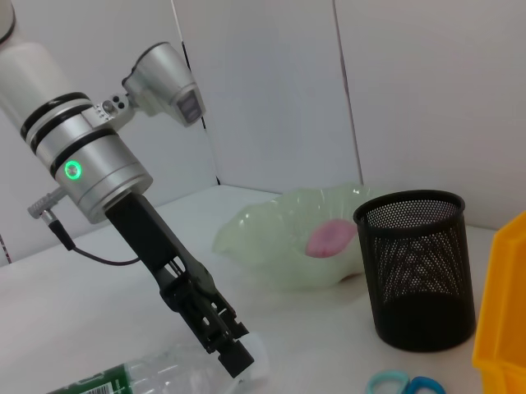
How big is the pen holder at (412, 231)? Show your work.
Physical size ≈ 12.6 cm
Edges: (407, 191), (422, 350)
Size in the image = √((422 - 407)² + (350 - 191)²) = 160 px
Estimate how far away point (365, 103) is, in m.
0.63
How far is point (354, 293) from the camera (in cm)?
47.3
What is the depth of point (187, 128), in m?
0.95
